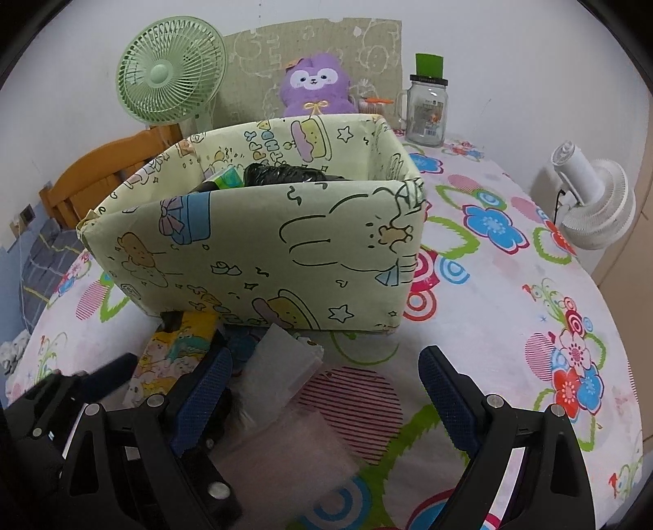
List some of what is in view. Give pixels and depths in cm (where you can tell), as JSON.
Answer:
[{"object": "green paper-covered box", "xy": [265, 244], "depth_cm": 9.8}, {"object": "clear plastic pack", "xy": [282, 367]}, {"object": "desk", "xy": [489, 326], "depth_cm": 14.4}]

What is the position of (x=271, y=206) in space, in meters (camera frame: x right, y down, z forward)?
(-0.019, -0.026, 0.085)

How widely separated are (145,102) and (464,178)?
0.52m

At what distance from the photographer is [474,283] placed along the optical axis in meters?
0.17

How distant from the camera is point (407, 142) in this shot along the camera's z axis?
0.41m

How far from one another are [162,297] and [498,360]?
21.7 centimetres

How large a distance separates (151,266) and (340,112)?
416 mm

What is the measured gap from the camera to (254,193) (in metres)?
0.08

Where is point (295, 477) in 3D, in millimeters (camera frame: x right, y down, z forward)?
(-15, 98, 95)

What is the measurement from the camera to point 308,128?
0.621 ft

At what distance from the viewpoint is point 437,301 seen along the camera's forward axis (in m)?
0.16

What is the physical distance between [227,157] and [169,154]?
0.192 ft

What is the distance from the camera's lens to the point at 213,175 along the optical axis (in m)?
0.20

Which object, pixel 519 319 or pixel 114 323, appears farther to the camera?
pixel 114 323

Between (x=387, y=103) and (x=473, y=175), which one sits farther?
(x=387, y=103)

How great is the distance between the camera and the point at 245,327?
0.16 metres

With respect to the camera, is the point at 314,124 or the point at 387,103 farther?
the point at 387,103

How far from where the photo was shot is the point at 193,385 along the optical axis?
0.08 m
